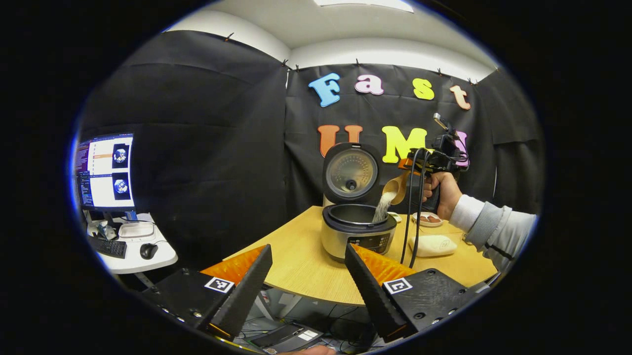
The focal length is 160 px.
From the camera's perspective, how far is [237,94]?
29.13 inches

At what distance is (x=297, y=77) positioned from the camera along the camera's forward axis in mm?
1082

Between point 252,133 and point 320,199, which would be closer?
point 252,133

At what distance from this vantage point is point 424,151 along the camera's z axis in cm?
28.1

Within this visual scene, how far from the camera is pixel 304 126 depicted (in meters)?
1.098

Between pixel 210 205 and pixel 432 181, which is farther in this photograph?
pixel 210 205

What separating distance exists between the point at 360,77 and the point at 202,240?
1.660m

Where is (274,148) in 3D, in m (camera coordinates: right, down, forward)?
(-0.294, -0.248, 1.051)

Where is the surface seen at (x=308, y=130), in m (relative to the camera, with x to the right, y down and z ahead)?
(-0.058, -0.408, 1.098)

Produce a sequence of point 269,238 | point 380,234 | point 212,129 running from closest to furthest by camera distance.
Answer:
point 380,234 < point 269,238 < point 212,129

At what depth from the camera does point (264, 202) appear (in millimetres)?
1014

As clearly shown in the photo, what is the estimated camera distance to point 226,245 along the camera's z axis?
76.4cm

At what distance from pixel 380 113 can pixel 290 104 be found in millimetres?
693

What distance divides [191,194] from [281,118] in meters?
0.852

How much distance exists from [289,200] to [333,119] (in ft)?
2.527

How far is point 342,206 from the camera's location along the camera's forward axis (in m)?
0.523

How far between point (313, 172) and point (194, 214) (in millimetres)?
828

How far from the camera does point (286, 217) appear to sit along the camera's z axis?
1.193m

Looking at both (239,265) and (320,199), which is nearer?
(239,265)

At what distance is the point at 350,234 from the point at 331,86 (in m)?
1.193

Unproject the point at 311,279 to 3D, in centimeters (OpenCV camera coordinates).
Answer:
(-1.1, 28.6, 32.0)

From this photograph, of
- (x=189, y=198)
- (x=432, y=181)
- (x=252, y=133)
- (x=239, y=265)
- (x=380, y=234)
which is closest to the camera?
(x=239, y=265)

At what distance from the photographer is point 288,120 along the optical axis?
1100 millimetres
